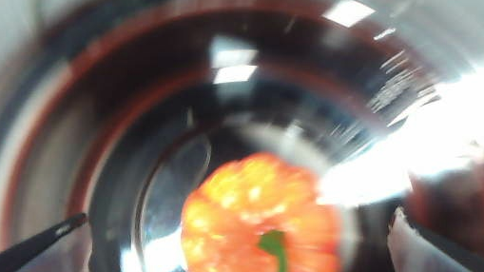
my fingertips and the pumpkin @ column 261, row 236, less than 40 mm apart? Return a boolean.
False

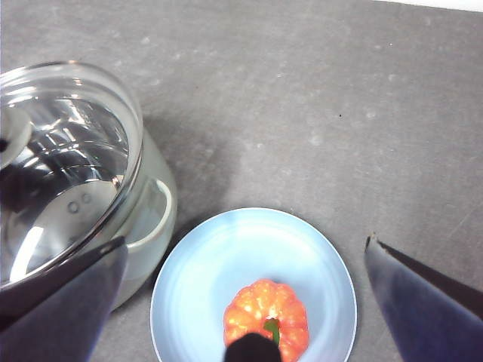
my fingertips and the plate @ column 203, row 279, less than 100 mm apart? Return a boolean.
False

